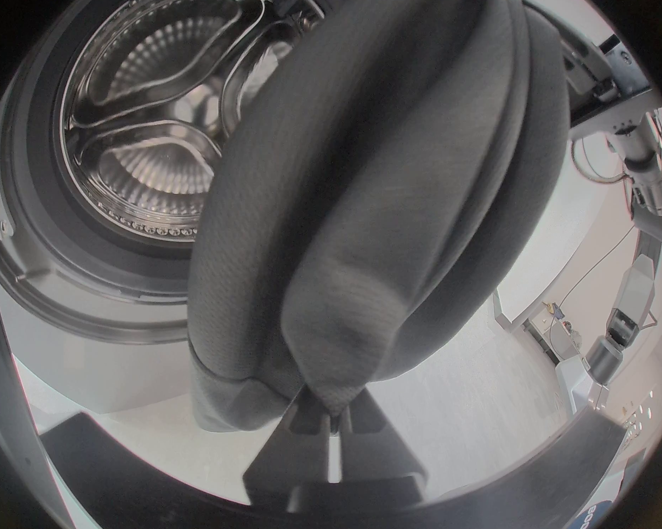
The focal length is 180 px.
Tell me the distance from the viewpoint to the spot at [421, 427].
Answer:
It's about 0.403 m away.
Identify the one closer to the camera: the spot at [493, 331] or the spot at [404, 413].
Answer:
The spot at [404, 413] sits closer.
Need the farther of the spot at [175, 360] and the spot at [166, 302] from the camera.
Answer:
The more distant is the spot at [175, 360].
